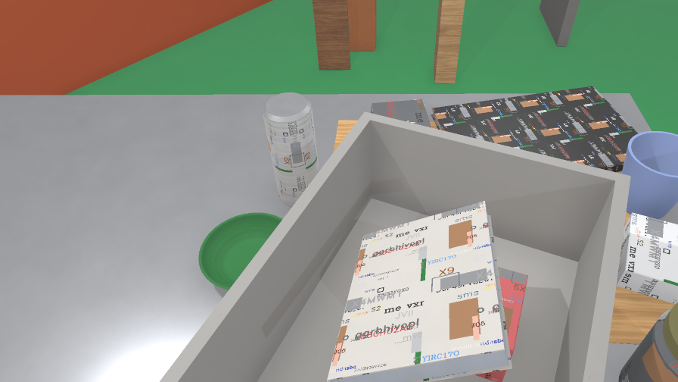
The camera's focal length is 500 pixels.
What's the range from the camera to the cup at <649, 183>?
0.520m
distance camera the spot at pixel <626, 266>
0.484m
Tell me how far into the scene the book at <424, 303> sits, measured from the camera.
0.359m
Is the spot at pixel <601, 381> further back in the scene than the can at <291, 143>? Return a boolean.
false
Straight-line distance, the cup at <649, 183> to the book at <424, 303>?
0.321m
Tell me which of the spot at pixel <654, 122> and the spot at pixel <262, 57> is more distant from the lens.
the spot at pixel <262, 57>
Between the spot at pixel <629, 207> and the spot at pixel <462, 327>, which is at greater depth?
the spot at pixel <629, 207>
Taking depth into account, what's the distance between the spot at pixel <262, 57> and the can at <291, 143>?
2.188m
